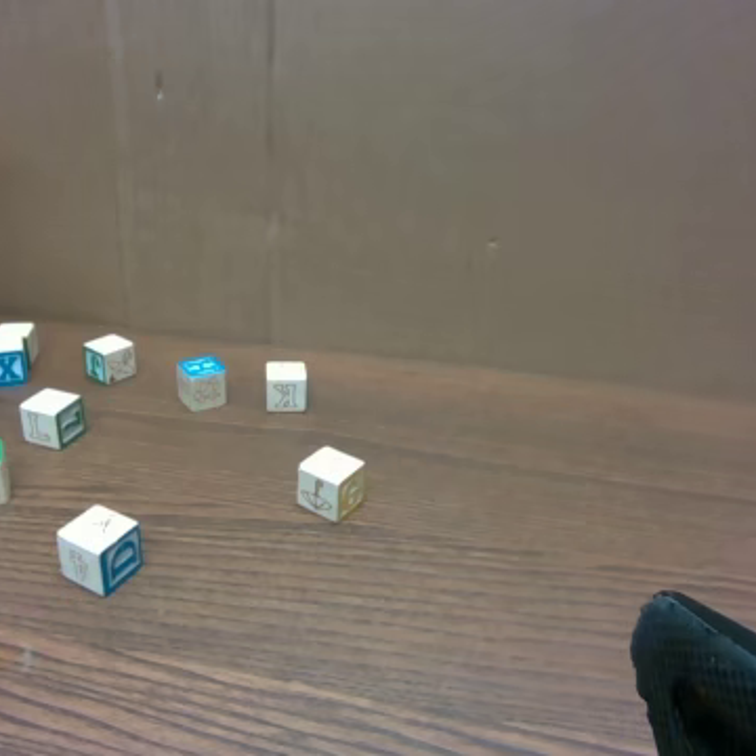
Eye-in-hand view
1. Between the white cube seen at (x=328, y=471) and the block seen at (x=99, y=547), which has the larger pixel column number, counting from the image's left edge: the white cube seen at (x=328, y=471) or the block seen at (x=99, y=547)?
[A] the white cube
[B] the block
A
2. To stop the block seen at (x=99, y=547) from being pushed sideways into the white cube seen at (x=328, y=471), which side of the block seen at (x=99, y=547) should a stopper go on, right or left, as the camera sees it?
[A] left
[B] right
B
